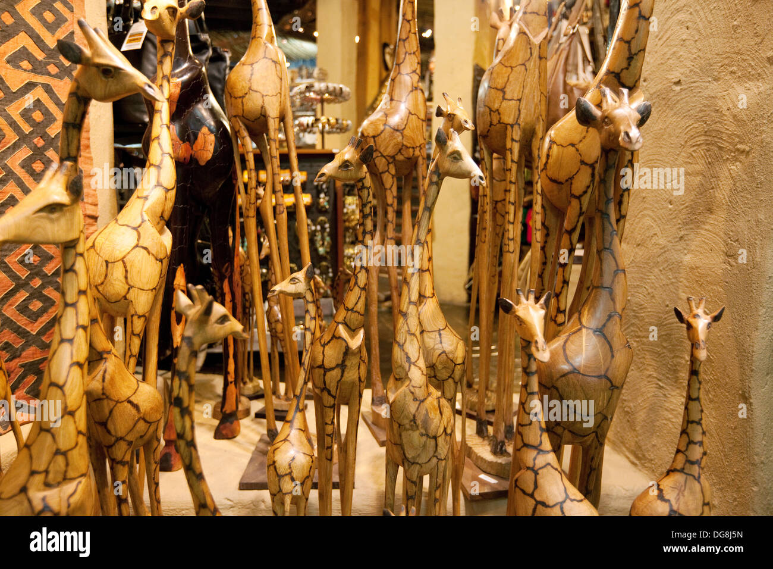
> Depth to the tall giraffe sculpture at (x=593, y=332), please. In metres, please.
1.291 metres.
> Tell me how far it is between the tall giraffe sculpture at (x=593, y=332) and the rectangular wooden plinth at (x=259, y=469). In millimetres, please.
1014 millimetres.
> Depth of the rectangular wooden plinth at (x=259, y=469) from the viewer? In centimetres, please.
179.7 centimetres.
